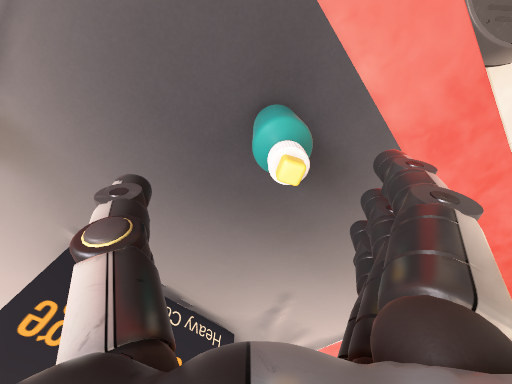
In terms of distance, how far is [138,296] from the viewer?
70 mm

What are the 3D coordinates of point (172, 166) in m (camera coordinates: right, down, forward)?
(-0.108, -0.033, 0.268)

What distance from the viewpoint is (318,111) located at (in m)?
0.23

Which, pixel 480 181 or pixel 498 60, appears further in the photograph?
pixel 498 60

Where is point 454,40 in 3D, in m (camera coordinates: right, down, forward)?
(0.195, -0.149, 0.204)

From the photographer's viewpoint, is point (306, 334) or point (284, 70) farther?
point (306, 334)

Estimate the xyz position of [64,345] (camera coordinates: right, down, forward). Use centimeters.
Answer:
(-5.4, 4.3, 5.9)

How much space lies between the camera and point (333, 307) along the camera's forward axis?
0.42m

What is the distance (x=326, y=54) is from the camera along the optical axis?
0.683ft

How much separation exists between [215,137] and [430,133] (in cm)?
25.7

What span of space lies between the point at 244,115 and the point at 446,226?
212 millimetres

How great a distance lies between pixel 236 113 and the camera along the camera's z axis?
236 millimetres

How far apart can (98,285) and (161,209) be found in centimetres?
24.6

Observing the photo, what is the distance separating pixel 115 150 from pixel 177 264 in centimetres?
20.6

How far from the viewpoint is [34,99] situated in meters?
0.23

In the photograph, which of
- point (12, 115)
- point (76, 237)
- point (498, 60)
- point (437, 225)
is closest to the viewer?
point (437, 225)

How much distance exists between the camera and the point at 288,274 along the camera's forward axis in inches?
14.54

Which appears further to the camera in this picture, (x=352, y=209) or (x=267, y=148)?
(x=352, y=209)

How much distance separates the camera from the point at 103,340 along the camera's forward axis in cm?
5.6

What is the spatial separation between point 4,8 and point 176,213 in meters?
0.26

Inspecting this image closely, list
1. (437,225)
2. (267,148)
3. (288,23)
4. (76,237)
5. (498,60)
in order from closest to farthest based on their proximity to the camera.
(437,225) < (76,237) < (267,148) < (288,23) < (498,60)

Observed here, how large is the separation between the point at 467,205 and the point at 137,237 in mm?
134

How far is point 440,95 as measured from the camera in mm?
228
